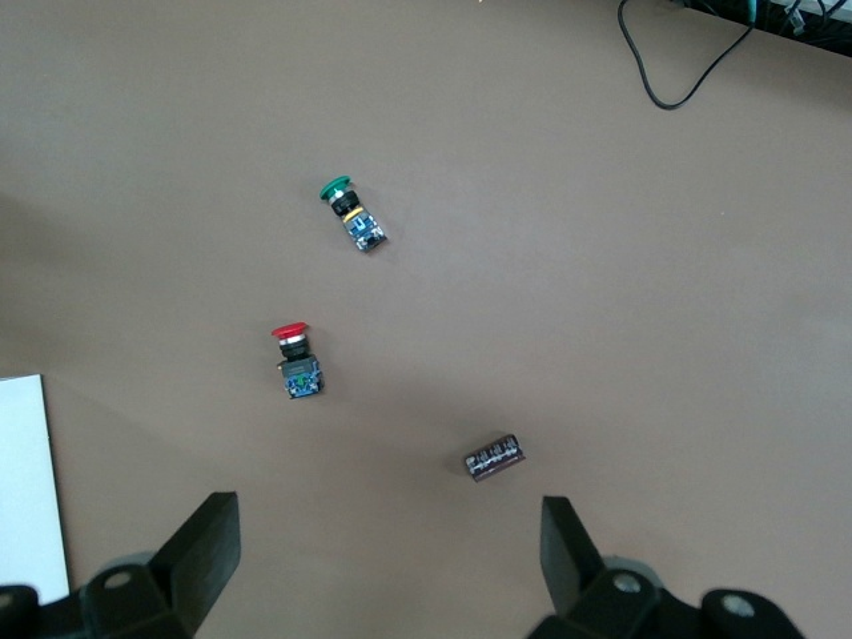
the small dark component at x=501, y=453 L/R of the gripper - right
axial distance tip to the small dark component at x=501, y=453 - 38.2 cm
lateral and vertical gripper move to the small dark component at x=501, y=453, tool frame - right: 9.2 cm, then down: 12.8 cm
